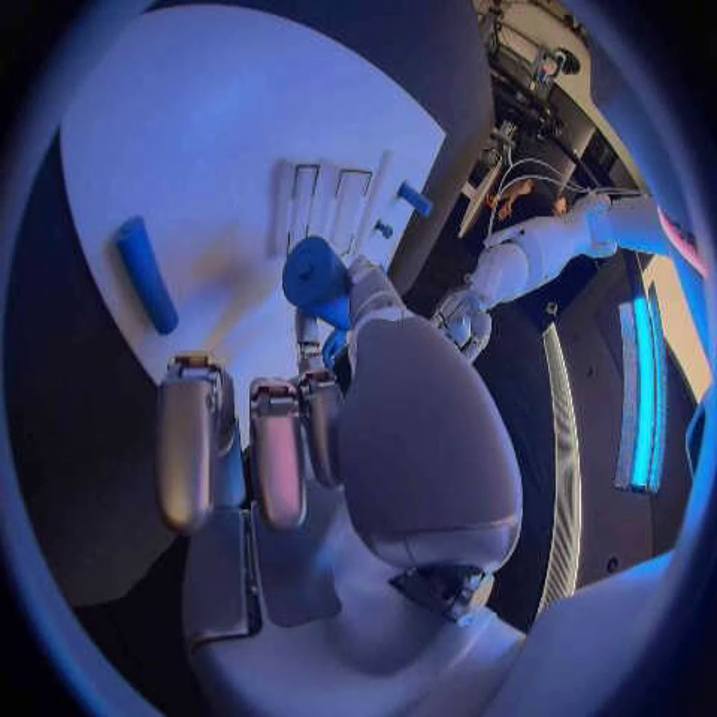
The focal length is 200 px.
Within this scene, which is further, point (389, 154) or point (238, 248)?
point (389, 154)

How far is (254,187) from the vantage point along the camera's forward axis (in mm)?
93

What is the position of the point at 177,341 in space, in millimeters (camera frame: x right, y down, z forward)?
(-116, -9, 101)

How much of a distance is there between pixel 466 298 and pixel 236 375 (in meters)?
0.399

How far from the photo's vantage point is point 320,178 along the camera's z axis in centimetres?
11.1

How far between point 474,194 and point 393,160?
153.4cm

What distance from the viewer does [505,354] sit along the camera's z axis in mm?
1453

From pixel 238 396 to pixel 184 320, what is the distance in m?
0.113

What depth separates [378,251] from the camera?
29.1cm

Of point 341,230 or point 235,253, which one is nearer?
point 235,253

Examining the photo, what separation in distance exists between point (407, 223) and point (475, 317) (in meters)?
0.188

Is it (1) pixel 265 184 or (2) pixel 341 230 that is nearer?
(1) pixel 265 184

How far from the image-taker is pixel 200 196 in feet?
0.232

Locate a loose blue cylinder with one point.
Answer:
(144, 272)

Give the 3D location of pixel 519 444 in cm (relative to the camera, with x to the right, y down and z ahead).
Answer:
(119.7, 50.2, 110.7)

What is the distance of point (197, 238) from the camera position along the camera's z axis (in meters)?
0.082

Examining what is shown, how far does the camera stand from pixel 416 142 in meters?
0.180

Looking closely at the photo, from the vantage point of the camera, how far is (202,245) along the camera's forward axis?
8.7cm
